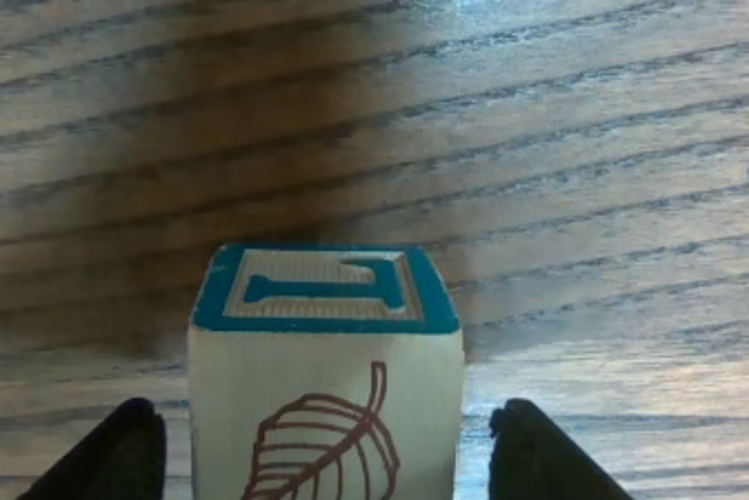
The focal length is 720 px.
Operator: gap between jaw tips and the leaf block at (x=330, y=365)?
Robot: About 2.5 centimeters.
